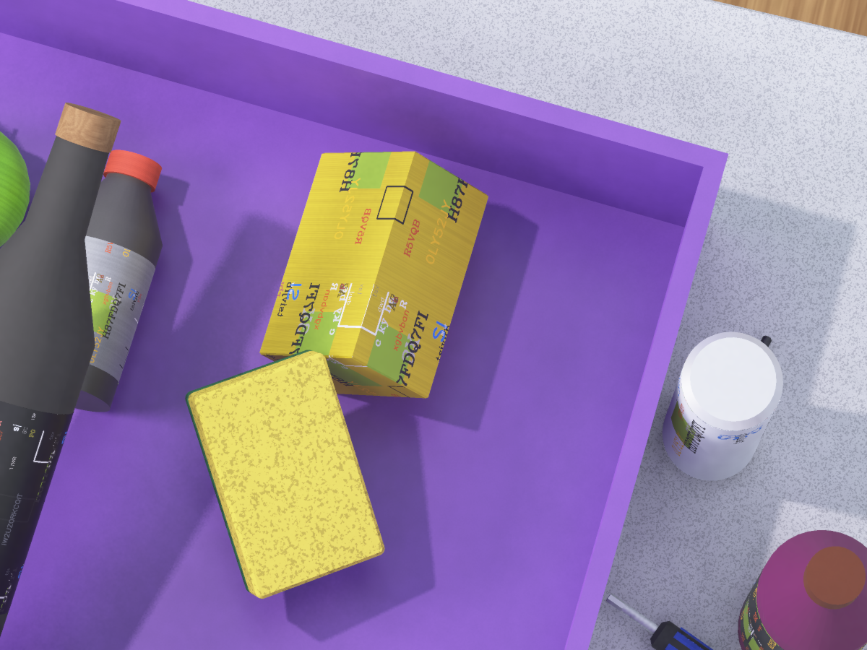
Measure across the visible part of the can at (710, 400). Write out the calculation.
Physical size ≈ 5.2 cm
Endpoints: (677, 384), (766, 427)
Apparent size = √((766 - 677)² + (427 - 384)²) = 99 px
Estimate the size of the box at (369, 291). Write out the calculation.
Physical size ≈ 14.5 cm
Endpoints: (338, 393), (412, 151)
Apparent size = √((412 - 338)² + (393 - 151)²) = 253 px
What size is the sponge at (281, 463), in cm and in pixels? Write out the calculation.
Physical size ≈ 11.7 cm
Endpoints: (252, 369), (318, 577)
Apparent size = √((318 - 252)² + (577 - 369)²) = 218 px
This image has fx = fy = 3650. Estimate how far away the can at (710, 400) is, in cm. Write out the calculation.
Distance = focal length · physical size / apparent size = 3650 · 5.2 / 99 = 191.7 cm
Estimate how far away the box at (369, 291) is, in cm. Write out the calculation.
Distance = focal length · physical size / apparent size = 3650 · 14.5 / 253 = 209.2 cm
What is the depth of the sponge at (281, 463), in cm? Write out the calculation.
Distance = focal length · physical size / apparent size = 3650 · 11.7 / 218 = 195.9 cm
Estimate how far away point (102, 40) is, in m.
2.032
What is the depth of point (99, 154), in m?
1.859
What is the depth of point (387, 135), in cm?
204.7
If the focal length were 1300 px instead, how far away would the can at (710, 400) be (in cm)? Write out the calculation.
Distance = focal length · physical size / apparent size = 1300 · 5.2 / 99 = 68.3 cm
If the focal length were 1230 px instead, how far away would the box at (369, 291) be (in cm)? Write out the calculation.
Distance = focal length · physical size / apparent size = 1230 · 14.5 / 253 = 70.5 cm
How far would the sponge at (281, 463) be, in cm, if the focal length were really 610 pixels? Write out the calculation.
Distance = focal length · physical size / apparent size = 610 · 11.7 / 218 = 32.7 cm
